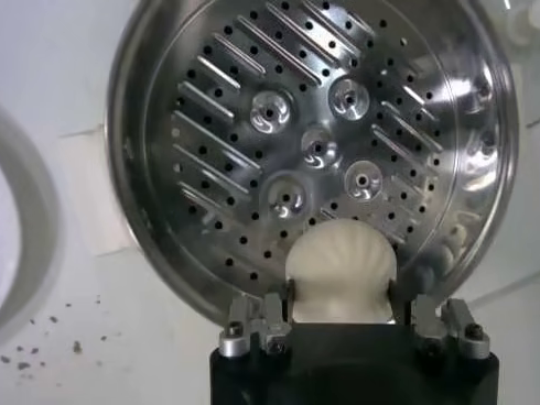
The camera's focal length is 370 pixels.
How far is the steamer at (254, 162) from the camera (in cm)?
27.1
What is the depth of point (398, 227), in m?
0.354
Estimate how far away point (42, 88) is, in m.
0.387
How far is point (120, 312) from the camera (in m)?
0.435
